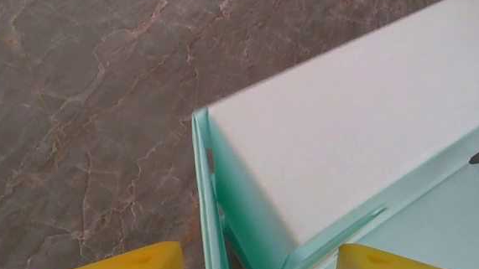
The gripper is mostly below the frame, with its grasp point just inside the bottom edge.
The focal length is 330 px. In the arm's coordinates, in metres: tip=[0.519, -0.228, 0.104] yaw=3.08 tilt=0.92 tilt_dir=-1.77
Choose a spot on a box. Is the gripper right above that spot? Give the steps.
Box: pixel (351, 143)
Going straight down, the gripper lands at: (259, 256)
Gap right in the picture ≈ 0.016 m
Gap up in the picture ≈ 0.021 m
Picture right, in the arm's axes = (cos(yaw), sin(yaw)) = (cos(3.08), sin(3.08)) = (-0.998, 0.062)
Picture up, in the arm's axes = (-sin(yaw), cos(yaw)) = (-0.062, -0.998)
Move = gap right * picture right + gap up * picture up = 0.016 * (-0.998, 0.062) + 0.021 * (-0.062, -0.998) = (-0.017, -0.020) m
Target = tip + move = (0.519, -0.228) + (-0.017, -0.020) = (0.502, -0.248) m
Length of the move = sqrt((-0.017)^2 + (-0.020)^2) = 0.026 m
Lined up (within 0.02 m)? 0.026 >= 0.02, so no
